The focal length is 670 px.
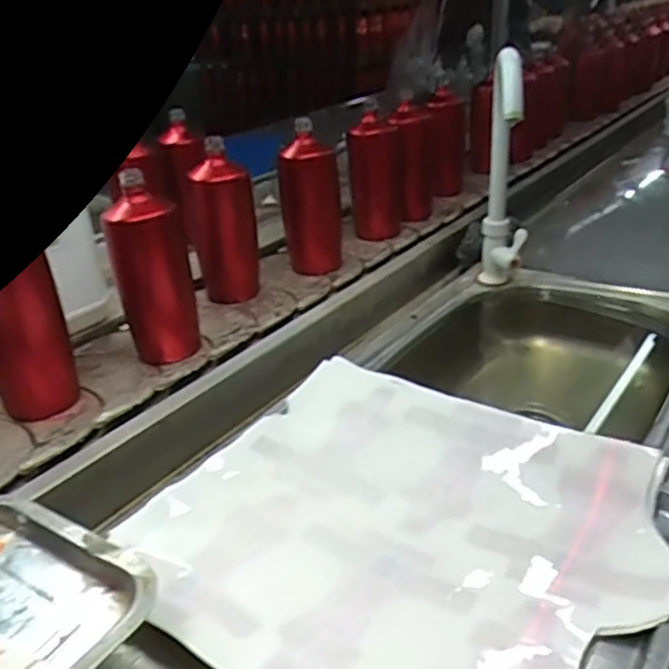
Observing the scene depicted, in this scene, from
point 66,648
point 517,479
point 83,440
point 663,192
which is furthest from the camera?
point 663,192

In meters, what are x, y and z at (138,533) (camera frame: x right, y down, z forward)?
(-0.153, 0.156, 0.521)

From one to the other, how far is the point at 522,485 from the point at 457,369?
48.0 centimetres

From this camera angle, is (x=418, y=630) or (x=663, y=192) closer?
(x=418, y=630)

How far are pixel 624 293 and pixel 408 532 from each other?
515mm

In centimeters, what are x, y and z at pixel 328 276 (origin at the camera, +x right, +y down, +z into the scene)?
(-0.9, -8.4, 97.7)

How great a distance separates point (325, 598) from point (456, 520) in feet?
0.396

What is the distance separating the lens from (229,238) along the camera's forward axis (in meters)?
0.879

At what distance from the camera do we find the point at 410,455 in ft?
1.917

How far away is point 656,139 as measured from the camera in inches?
70.94

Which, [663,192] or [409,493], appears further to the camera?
[663,192]

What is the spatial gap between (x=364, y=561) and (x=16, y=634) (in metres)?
0.232

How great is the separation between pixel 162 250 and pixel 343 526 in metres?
0.382

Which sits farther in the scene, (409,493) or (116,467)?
(116,467)

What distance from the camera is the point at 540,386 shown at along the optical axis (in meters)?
0.892

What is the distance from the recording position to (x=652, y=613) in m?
0.406

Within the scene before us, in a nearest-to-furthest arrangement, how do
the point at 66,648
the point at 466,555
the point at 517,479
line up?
the point at 66,648 < the point at 466,555 < the point at 517,479

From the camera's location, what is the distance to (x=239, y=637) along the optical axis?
42.1 cm

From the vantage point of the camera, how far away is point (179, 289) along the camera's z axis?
76.0 centimetres

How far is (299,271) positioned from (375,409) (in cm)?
39.8

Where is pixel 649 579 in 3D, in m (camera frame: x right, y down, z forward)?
(0.204, 0.159, 0.431)

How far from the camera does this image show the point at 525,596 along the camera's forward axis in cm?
44.4

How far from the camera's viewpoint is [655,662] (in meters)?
0.377
